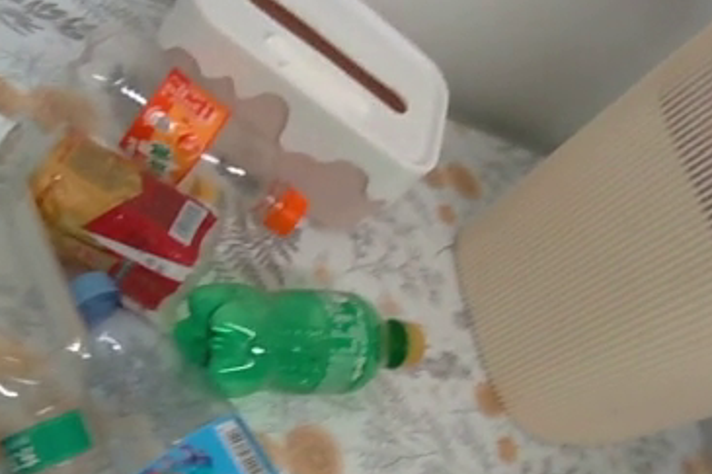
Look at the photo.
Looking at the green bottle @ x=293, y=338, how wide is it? 5.6 cm
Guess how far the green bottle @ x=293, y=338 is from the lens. 41.1 cm
